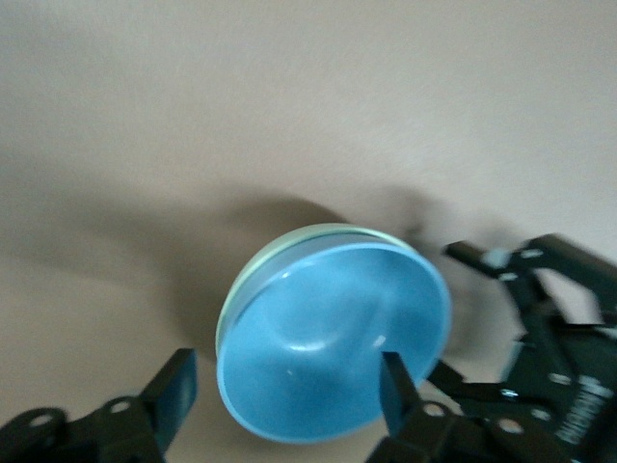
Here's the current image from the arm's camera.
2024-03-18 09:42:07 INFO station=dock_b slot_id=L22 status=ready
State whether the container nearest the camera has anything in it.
No, it's empty

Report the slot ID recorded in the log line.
L22

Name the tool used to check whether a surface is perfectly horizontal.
A spirit level

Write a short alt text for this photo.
Nested bowls between black robot grippers

How far must I translate sideways so my jaws align with the blue bowl at (338, 347) (centimetres)?
2.9 cm right

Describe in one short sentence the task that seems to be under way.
Robot grippers seem to be stacking or separating two nested bowls.

How far must the end effector move forward until its tips are level with the blue bowl at (338, 347) (centimetres)?
8.7 cm

